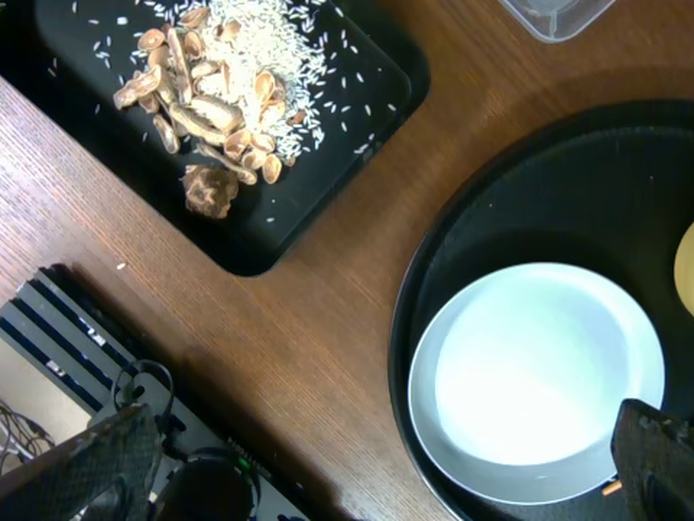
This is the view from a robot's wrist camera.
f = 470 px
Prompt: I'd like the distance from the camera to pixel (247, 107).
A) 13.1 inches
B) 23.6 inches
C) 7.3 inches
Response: A) 13.1 inches

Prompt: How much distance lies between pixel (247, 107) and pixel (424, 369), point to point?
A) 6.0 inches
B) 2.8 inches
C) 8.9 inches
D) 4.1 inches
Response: C) 8.9 inches

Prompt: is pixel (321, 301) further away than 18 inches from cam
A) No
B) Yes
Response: A) No

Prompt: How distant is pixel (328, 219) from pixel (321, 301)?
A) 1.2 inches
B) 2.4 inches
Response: B) 2.4 inches

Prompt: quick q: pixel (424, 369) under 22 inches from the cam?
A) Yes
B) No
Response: A) Yes

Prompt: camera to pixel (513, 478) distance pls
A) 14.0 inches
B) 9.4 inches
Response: A) 14.0 inches

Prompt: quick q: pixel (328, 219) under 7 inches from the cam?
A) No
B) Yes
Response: A) No

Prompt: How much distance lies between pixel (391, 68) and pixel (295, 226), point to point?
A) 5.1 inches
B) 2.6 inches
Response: A) 5.1 inches

